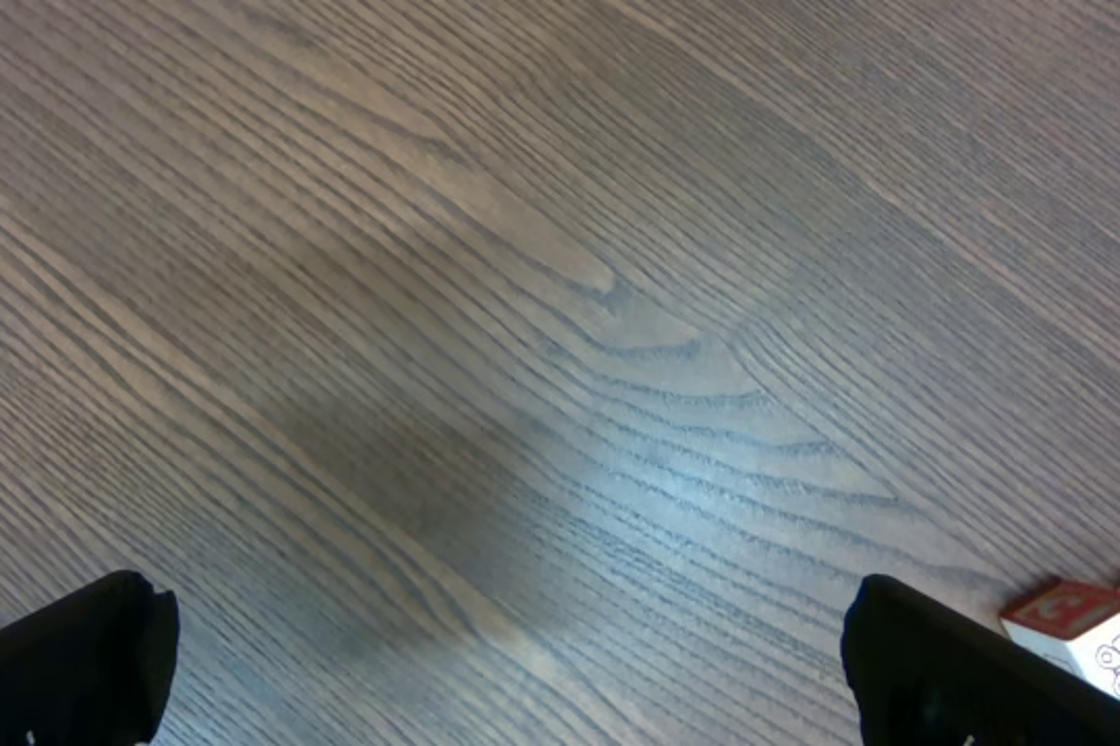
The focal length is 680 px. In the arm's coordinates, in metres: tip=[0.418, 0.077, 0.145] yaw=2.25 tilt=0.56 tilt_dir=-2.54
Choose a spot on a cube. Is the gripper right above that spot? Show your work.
Cube: at (1079, 620)
Going straight down, the gripper lands at: (464, 507)
Error right in the picture ≈ 0.208 m
Error up in the picture ≈ -0.035 m
Picture right, in the arm's axes = (cos(yaw), sin(yaw)) = (cos(2.25), sin(2.25)) = (-0.628, 0.778)
Picture up, in the arm's axes = (-sin(yaw), cos(yaw)) = (-0.778, -0.628)
Move = error right · picture right + error up · picture up = 0.208 · (-0.628, 0.778) + (-0.035) · (-0.778, -0.628) = (-0.103, 0.184) m
New position = tip + move = (0.418, 0.077) + (-0.103, 0.184) = (0.315, 0.261) m
Length of the move = √((-0.103)² + 0.184²) = 0.211 m
Lined up (within 0.02 m)? 0.211 ≥ 0.02, so no
